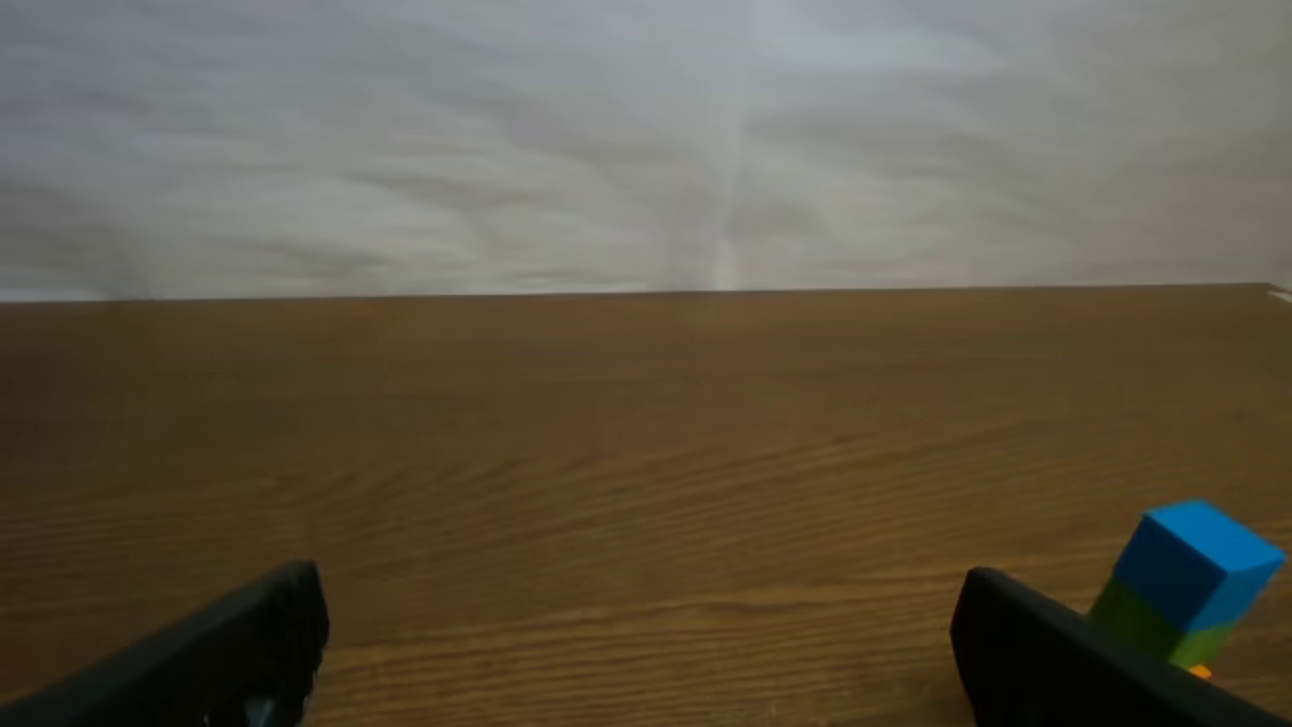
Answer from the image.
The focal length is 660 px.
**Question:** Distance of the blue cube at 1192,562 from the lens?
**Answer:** As far as I can tell, the blue cube at 1192,562 is 22 centimetres from the camera.

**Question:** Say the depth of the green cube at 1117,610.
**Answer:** Seen from the camera, the green cube at 1117,610 lies at a depth of 24 centimetres.

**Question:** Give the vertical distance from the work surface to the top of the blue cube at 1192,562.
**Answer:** The top of the blue cube at 1192,562 is 12 centimetres above the work surface.

